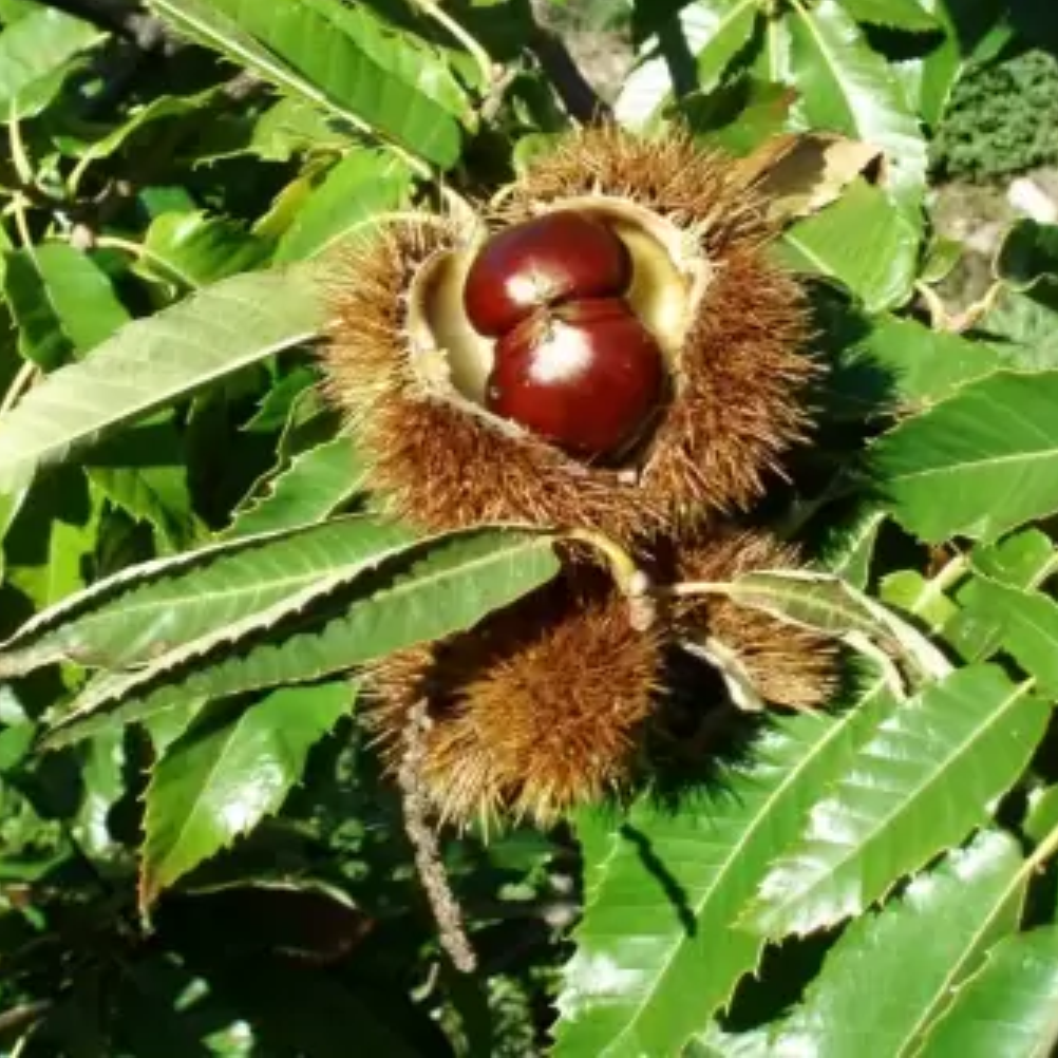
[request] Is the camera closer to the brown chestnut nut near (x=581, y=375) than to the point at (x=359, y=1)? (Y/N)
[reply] Y
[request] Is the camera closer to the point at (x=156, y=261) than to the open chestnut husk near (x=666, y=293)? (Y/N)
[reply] N
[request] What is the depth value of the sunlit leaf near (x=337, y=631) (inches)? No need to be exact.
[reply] Approximately 17 in.
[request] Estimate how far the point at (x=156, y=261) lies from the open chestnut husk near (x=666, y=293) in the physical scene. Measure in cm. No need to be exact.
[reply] The distance is about 13 cm.
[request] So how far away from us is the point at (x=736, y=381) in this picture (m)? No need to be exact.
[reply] That's 0.46 m.
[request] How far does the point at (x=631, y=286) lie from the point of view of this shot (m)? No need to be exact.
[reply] I'd estimate 0.48 m.
